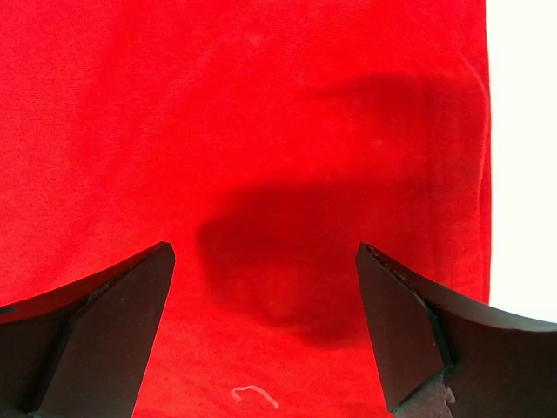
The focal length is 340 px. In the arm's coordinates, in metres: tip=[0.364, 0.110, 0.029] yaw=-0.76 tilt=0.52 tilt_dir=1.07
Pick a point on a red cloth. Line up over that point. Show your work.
Red cloth: pixel (259, 135)
Spot straight below the gripper: (269, 238)
Gap right in the picture: about -0.004 m
Gap up in the picture: about 0.049 m
Picture right, in the arm's axes = (cos(yaw), sin(yaw)) = (cos(-0.76), sin(-0.76)) = (0.725, -0.689)
Picture up, in the arm's axes = (-sin(yaw), cos(yaw)) = (0.689, 0.725)
Move = gap right * picture right + gap up * picture up = -0.004 * (0.725, -0.689) + 0.049 * (0.689, 0.725) = (0.031, 0.038) m
New position = tip + move = (0.364, 0.110) + (0.031, 0.038) = (0.395, 0.148) m
Distance to move = sqrt(0.031^2 + 0.038^2) = 0.049 m
Already lined up (within 0.02 m)? 0.049 >= 0.02, so no
